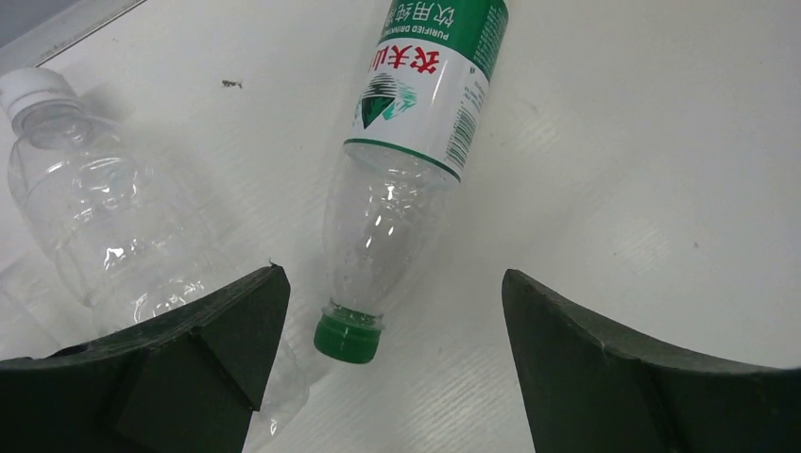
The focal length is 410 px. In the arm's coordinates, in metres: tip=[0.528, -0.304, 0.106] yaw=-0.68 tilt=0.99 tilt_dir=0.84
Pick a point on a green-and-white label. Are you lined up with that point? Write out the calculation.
Green-and-white label: at (425, 94)
Where the gripper would land if lowered straight down: (391, 275)
Gap right in the picture ≈ 0.015 m
Gap up in the picture ≈ 0.082 m
Picture right, in the arm's axes = (cos(yaw), sin(yaw)) = (cos(-0.68), sin(-0.68)) = (0.778, -0.629)
Picture up, in the arm's axes = (-sin(yaw), cos(yaw)) = (0.629, 0.778)
Move = gap right × picture right + gap up × picture up = 0.015 × (0.778, -0.629) + 0.082 × (0.629, 0.778) = (0.063, 0.054) m
Target = tip + move = (0.528, -0.304) + (0.063, 0.054) = (0.591, -0.250) m
Distance to move = √(0.063² + 0.054²) = 0.083 m
Lined up (within 0.02 m)? 0.083 ≥ 0.02, so no
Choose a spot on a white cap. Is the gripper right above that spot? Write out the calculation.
White cap: at (38, 92)
Where the gripper would land if lowered straight down: (391, 275)
Gap right in the picture ≈ -0.169 m
Gap up in the picture ≈ 0.087 m
Picture right, in the arm's axes = (cos(yaw), sin(yaw)) = (cos(-0.68), sin(-0.68)) = (0.778, -0.629)
Picture up, in the arm's axes = (-sin(yaw), cos(yaw)) = (0.629, 0.778)
Move = gap right × picture right + gap up × picture up = -0.169 × (0.778, -0.629) + 0.087 × (0.629, 0.778) = (-0.077, 0.174) m
Target = tip + move = (0.528, -0.304) + (-0.077, 0.174) = (0.451, -0.130) m
Distance to move = √((-0.077)² + 0.174²) = 0.190 m
Lined up (within 0.02 m)? 0.190 ≥ 0.02, so no
